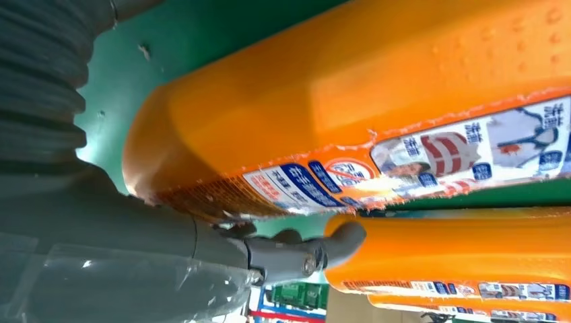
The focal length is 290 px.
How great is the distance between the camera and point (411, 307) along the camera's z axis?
338 mm

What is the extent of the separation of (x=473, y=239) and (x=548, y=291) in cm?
5.3

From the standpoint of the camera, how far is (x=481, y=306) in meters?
0.288

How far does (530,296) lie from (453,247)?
6.0cm

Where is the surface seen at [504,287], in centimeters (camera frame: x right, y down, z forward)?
(15.8, 8.8, 20.6)

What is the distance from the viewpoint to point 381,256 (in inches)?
9.49

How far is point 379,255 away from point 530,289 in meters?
0.101

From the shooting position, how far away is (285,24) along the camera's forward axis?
0.435ft

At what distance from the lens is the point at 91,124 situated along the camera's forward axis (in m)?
0.245

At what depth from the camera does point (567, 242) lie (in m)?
0.183

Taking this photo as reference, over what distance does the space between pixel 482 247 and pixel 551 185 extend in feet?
0.195

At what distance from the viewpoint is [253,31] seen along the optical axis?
0.138m

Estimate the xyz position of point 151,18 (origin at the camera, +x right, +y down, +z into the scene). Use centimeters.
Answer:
(-6.6, -7.2, 14.2)

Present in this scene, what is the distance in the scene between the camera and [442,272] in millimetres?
220

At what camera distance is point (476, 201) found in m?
0.225

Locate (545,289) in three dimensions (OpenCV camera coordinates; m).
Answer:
(0.177, 0.084, 0.194)
